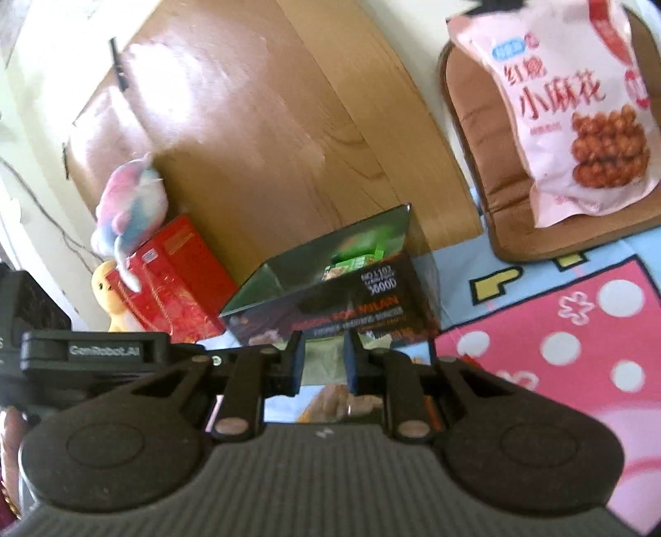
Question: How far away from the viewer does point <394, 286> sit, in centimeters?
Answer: ~22.2 centimeters

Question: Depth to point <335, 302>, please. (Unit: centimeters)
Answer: ~24.4 centimeters

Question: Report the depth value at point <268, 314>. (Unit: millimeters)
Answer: ~273 millimeters

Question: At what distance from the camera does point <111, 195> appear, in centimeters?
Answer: ~38.7 centimeters

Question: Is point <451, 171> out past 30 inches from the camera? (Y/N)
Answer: N

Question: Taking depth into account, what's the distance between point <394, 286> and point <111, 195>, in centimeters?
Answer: ~43.3 centimeters

